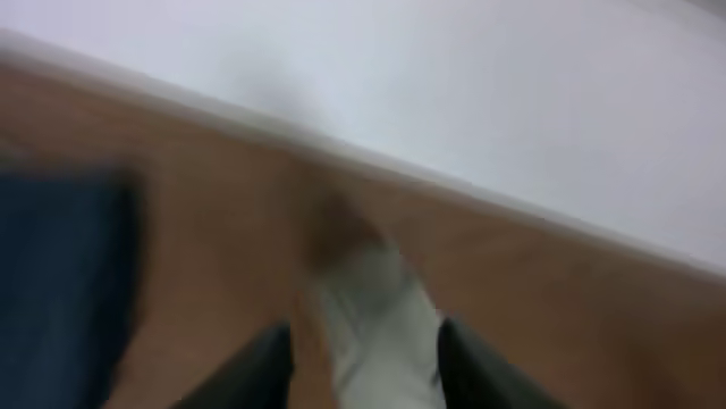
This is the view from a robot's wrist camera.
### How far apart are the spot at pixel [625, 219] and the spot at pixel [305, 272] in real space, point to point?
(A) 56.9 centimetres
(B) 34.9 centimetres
A

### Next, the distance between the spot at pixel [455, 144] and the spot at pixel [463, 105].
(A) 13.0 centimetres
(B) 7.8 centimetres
B

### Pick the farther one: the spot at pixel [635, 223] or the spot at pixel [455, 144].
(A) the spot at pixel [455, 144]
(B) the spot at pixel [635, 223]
B

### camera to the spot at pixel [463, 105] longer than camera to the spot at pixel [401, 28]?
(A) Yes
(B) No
A

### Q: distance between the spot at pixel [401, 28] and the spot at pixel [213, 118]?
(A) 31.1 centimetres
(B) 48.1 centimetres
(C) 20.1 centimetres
A

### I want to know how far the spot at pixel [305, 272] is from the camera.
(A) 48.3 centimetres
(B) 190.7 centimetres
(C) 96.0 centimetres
A

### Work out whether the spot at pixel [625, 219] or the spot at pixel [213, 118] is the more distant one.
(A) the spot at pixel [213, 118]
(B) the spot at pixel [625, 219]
B

